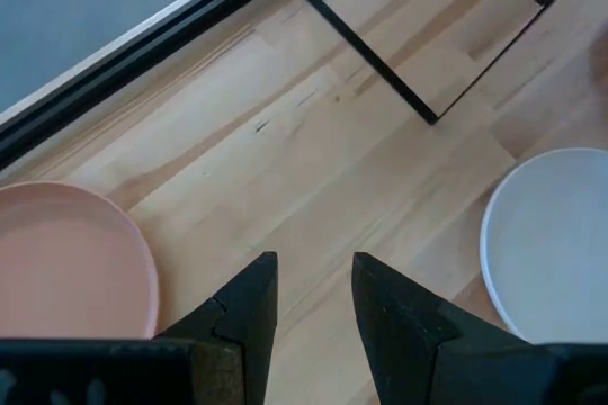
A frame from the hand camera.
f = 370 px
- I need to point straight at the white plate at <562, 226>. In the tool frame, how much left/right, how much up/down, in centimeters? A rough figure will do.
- right by 22 cm, then down by 7 cm
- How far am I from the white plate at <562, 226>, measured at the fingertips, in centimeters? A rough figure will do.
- 30 cm
